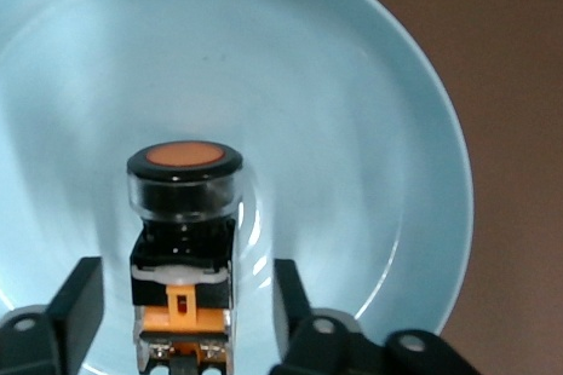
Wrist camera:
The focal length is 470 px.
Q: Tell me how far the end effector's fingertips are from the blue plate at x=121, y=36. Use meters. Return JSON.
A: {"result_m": 0.092}
